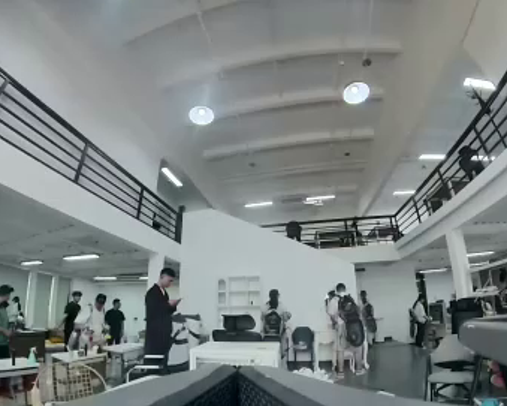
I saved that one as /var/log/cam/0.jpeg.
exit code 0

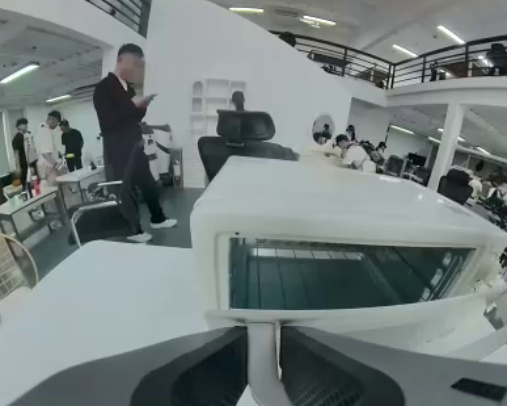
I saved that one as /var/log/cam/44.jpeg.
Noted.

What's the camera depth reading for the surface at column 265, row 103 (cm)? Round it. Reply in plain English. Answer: About 346 centimetres.
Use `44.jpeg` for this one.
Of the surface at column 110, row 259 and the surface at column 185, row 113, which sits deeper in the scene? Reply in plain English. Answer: The surface at column 185, row 113 is the more distant one.
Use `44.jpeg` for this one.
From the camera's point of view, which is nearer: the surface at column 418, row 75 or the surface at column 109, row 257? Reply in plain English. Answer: Looks like the surface at column 109, row 257.
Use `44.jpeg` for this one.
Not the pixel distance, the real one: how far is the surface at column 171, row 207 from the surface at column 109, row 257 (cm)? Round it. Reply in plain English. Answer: I get 244 centimetres.
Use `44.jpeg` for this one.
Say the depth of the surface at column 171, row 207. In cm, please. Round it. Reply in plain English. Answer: Somewhere near 278 centimetres.
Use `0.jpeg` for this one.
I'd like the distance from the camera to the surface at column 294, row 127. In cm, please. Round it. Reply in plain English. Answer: About 681 centimetres.
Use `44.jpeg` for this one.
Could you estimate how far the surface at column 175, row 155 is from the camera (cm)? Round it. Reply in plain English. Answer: That's 342 centimetres.
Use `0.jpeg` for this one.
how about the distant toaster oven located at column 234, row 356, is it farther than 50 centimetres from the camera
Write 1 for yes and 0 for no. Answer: 1
